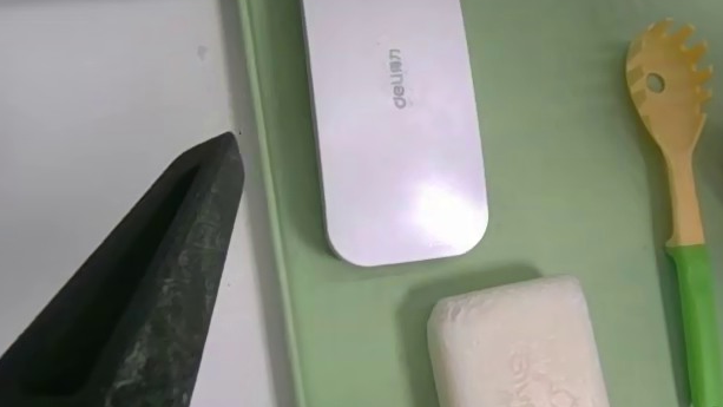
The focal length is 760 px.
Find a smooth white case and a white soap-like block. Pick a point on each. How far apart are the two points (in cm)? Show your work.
Smooth white case: pixel (385, 24), depth ≈ 28.5 cm
White soap-like block: pixel (520, 386), depth ≈ 27.7 cm
Difference across the image ≈ 14.2 cm
Depth difference = 28.5 - 27.7 = 0.8 cm
Distance = √(difference across the image² + depth difference²) = √(14.2² + 0.8²) = 14.2 cm
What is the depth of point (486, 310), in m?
0.280
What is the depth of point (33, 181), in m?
0.272
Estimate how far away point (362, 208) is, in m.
0.273
